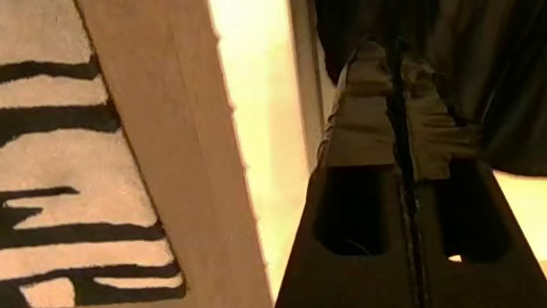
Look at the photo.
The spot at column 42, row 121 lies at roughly 26.8 inches from the camera.
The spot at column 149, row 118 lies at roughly 26.9 inches from the camera.
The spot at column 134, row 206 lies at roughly 30.2 inches from the camera.
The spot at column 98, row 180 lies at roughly 29.1 inches from the camera.
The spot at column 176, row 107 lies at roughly 26.6 inches from the camera.
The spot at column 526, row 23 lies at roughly 6.8 inches from the camera.
